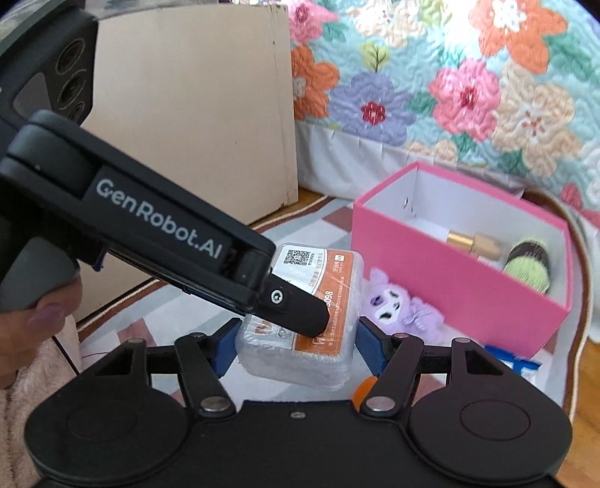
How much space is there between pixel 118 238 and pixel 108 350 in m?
0.349

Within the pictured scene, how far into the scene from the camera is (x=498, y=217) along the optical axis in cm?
35.8

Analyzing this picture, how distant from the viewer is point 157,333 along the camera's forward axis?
0.330m

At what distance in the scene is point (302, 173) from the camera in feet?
1.957

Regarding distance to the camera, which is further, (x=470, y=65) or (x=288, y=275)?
(x=470, y=65)

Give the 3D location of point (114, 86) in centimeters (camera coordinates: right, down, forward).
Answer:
(-22.9, -21.7, 24.2)

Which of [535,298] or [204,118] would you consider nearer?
[535,298]

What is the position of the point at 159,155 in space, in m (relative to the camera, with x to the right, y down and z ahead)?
(-0.192, -0.145, 0.336)

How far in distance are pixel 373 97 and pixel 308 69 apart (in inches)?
5.37

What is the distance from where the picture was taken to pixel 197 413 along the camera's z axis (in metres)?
0.053

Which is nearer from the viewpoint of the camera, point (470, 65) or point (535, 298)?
point (535, 298)

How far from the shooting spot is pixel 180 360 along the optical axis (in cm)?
7.5

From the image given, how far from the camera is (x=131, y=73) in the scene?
0.814ft

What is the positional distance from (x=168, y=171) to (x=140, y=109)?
0.337 feet

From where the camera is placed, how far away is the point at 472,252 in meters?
0.382

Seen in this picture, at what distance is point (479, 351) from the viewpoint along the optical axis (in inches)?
2.93

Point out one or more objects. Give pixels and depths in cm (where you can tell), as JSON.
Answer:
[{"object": "gold-capped bottle", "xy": [474, 242], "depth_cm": 38.0}, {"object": "pink box", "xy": [450, 278], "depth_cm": 26.9}, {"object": "purple plush toy", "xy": [398, 304], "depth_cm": 30.3}, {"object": "beige cabinet", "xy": [195, 113], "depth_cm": 34.1}, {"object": "blue packet", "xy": [514, 362]}, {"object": "green yarn ball", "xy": [527, 268], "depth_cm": 27.3}]

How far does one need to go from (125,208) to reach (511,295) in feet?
0.995
